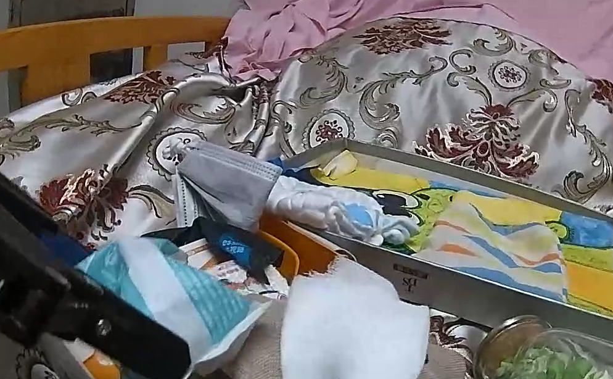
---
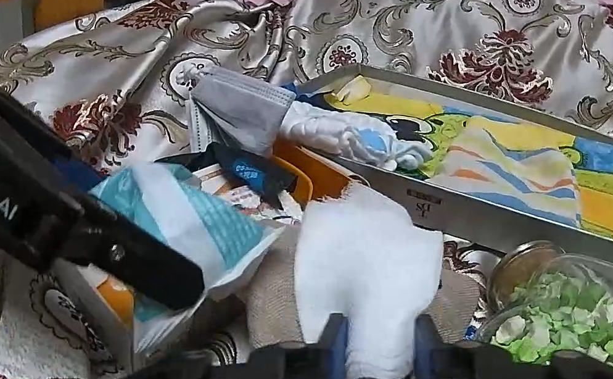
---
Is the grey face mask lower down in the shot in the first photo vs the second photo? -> Yes.
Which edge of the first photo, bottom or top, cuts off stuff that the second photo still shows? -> Bottom.
